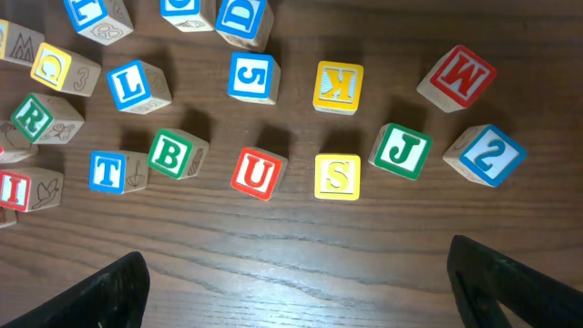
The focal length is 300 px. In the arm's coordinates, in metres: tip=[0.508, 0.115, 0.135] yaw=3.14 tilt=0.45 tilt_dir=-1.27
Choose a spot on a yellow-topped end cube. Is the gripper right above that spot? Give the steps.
Yellow-topped end cube: at (337, 182)
Going straight down, the gripper lands at: (315, 207)
Error right in the picture ≈ 0.017 m
Error up in the picture ≈ 0.022 m
Picture right, in the arm's axes = (cos(yaw), sin(yaw)) = (cos(3.14), sin(3.14)) = (-1.000, 0.002)
Picture up, in the arm's axes = (-sin(yaw), cos(yaw)) = (-0.002, -1.000)
Move = error right × picture right + error up × picture up = 0.017 × (-1.000, 0.002) + 0.022 × (-0.002, -1.000) = (-0.017, -0.022) m
Target = tip + move = (0.508, 0.115) + (-0.017, -0.022) = (0.491, 0.093) m
Length of the move = √((-0.017)² + (-0.022)²) = 0.028 m
Lined up (within 0.02 m)? 0.028 ≥ 0.02, so no
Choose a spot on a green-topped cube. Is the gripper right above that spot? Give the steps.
Green-topped cube: at (399, 153)
Going straight down, the gripper lands at: (315, 207)
Error right in the picture ≈ 0.056 m
Error up in the picture ≈ 0.042 m
Picture right, in the arm's axes = (cos(yaw), sin(yaw)) = (cos(3.14), sin(3.14)) = (-1.000, 0.002)
Picture up, in the arm's axes = (-sin(yaw), cos(yaw)) = (-0.002, -1.000)
Move = error right × picture right + error up × picture up = 0.056 × (-1.000, 0.002) + 0.042 × (-0.002, -1.000) = (-0.056, -0.042) m
Target = tip + move = (0.508, 0.115) + (-0.056, -0.042) = (0.452, 0.073) m
Length of the move = √((-0.056)² + (-0.042)²) = 0.070 m
Lined up (within 0.02 m)? 0.070 ≥ 0.02, so no
